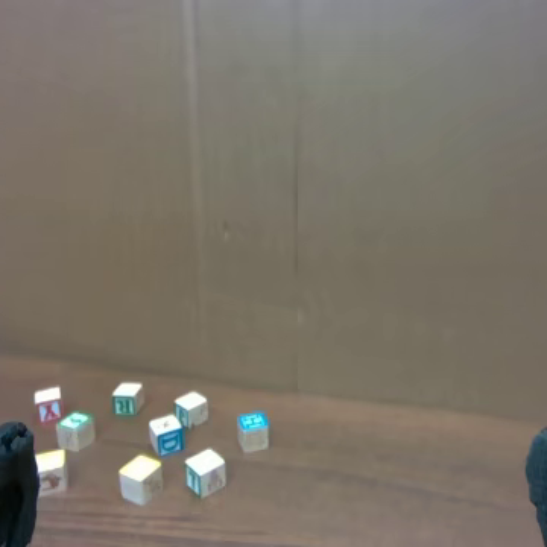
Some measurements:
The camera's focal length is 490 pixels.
(1) Would you say the pale wooden cube at (140,473) is wider than 6.4 cm?
Solution: Nope
